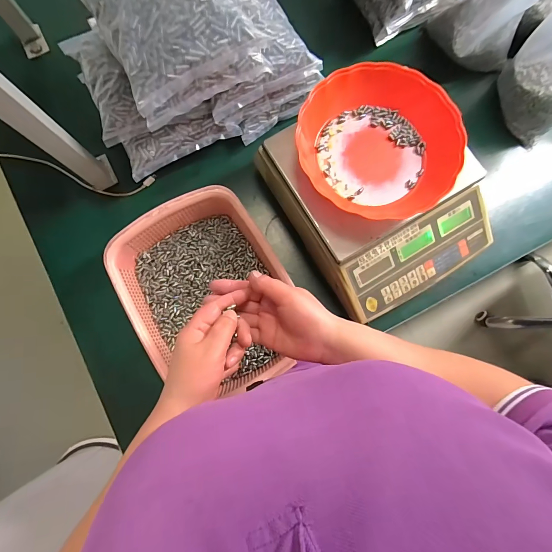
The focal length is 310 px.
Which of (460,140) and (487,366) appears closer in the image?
(487,366)

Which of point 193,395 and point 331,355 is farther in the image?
point 331,355

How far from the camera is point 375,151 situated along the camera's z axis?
441 mm

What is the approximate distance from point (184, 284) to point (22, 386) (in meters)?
1.372

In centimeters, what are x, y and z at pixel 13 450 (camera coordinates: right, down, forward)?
(-106.3, 70.7, 127.1)

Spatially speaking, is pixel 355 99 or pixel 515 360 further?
pixel 515 360

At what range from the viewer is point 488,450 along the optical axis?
17.2 centimetres

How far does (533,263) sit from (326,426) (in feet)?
4.662

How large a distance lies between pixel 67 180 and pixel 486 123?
78.6cm

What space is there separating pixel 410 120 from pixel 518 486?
1.437 feet

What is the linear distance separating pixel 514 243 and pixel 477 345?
883mm

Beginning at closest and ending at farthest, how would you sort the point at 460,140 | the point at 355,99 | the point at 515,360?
1. the point at 460,140
2. the point at 355,99
3. the point at 515,360

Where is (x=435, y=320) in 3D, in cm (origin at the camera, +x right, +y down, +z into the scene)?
(63.8, 17.8, 125.6)

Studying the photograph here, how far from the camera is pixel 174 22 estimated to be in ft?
1.238

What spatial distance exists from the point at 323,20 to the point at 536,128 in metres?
0.454

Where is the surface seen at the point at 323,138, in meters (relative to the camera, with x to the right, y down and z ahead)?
(0.067, -0.193, 0.441)

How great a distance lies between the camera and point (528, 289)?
1229mm

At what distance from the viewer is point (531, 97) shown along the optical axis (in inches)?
20.14

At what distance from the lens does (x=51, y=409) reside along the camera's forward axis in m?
1.429

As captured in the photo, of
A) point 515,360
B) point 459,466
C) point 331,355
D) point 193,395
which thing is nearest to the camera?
point 459,466

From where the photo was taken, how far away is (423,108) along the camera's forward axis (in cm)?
42.7

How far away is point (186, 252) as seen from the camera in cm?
49.7

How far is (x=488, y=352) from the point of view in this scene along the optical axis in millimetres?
1263
